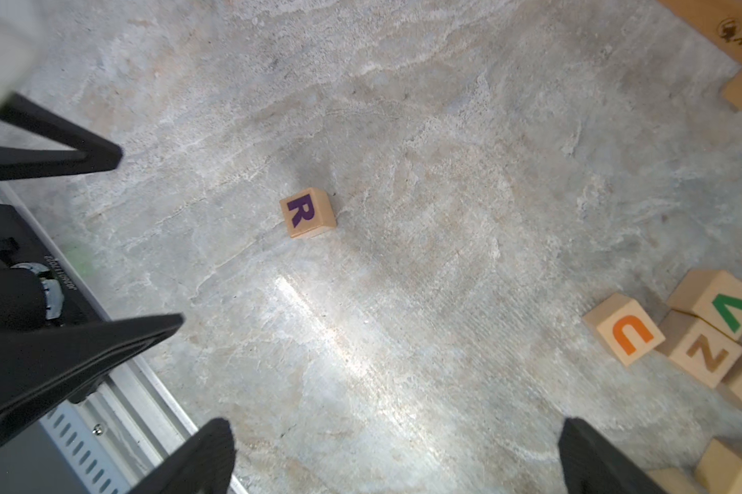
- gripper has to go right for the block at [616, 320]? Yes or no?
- Yes
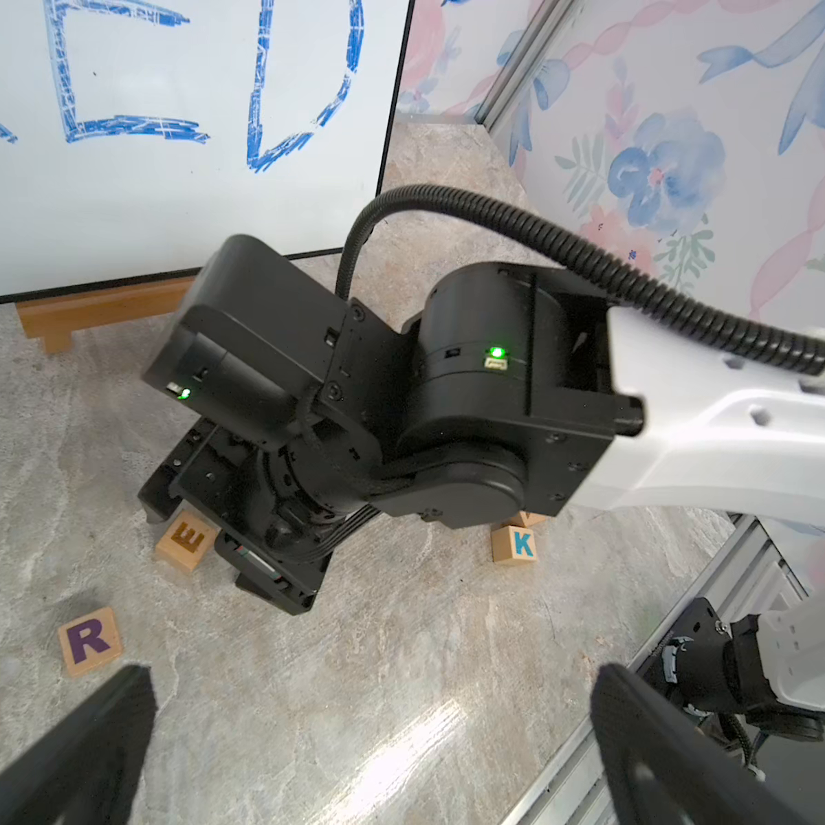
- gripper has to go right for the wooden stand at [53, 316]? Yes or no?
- No
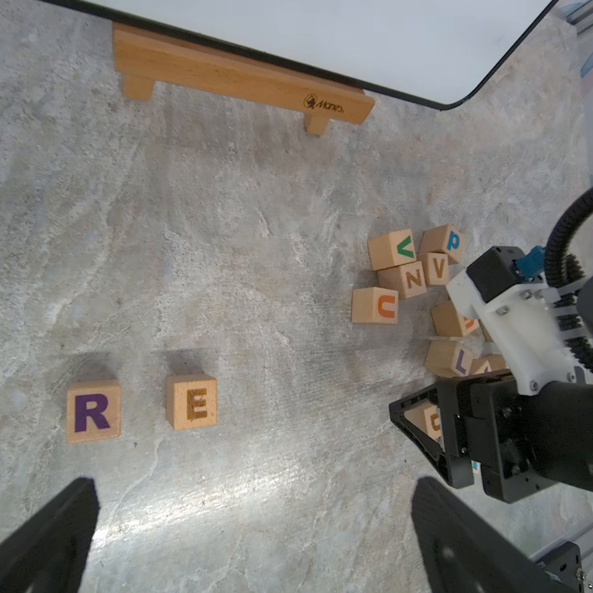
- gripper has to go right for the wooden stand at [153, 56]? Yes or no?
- No
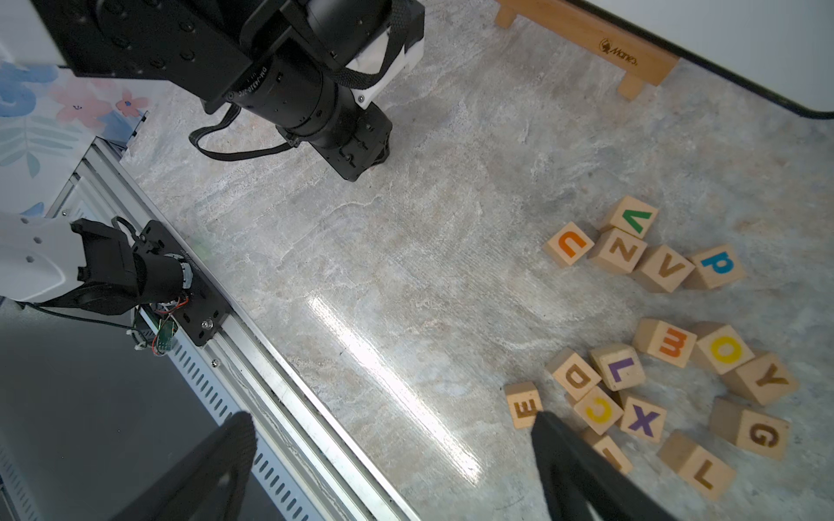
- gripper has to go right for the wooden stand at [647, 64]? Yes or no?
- Yes
